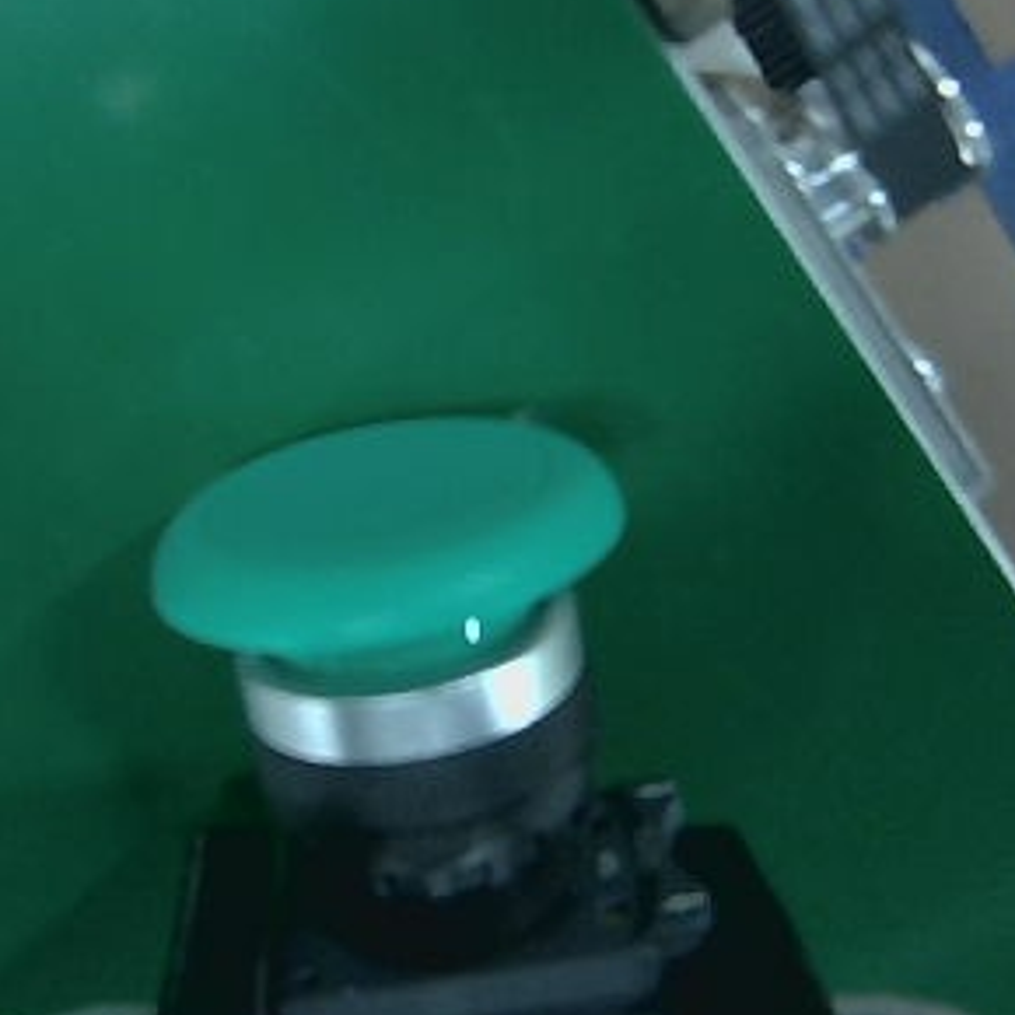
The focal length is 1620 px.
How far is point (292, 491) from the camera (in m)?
0.144
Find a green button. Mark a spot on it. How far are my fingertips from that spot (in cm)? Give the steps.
Where the fingertips would meet: pixel (461, 924), depth ≈ 16.0 cm
Green button: pixel (383, 554), depth ≈ 13.1 cm
Ahead = object depth − fingertip depth = 13.1 − 16.0 = -2.9 cm
Right of the fingertips ≈ -0.9 cm
Down from the fingertips ≈ -4.0 cm
Total distance = √(ahead² + right² + down²) = √((-2.9)² + (-0.9)² + (-4.0)²) = 5.0 cm
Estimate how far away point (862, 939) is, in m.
0.171
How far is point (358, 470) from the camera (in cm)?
14.5
